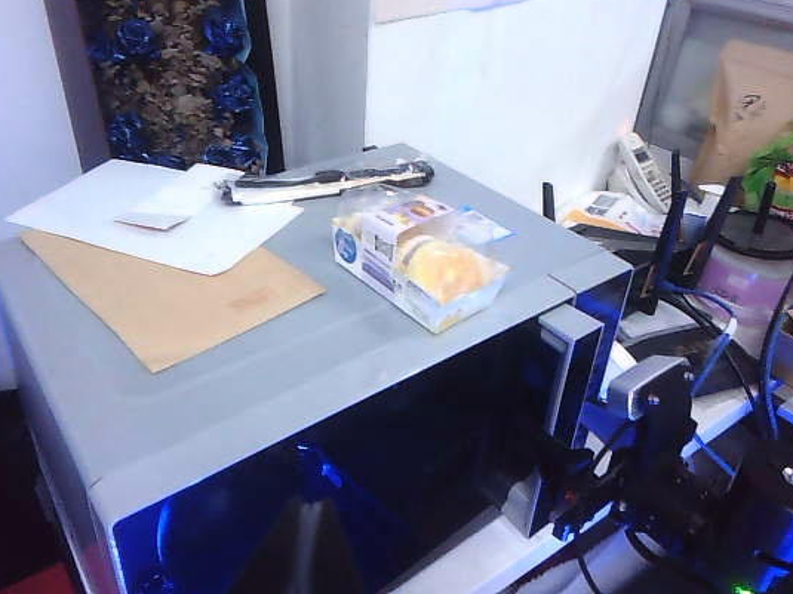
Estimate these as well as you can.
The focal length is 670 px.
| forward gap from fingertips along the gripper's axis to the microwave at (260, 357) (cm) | 28.9 |
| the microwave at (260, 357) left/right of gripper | left |
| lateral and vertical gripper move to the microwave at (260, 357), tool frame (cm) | left: 7.1 / down: 20.7 |
